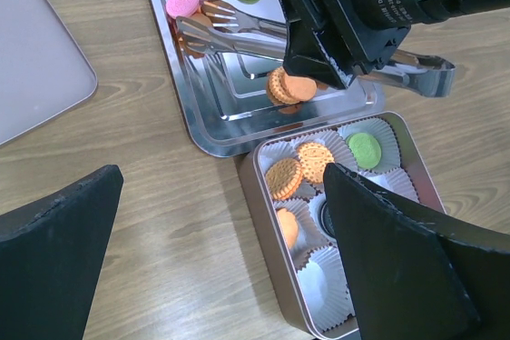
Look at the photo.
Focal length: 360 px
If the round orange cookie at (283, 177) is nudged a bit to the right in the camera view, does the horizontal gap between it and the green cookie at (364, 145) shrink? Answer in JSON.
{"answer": "yes"}
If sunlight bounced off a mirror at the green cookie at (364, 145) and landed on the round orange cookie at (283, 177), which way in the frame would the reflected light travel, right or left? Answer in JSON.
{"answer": "left"}
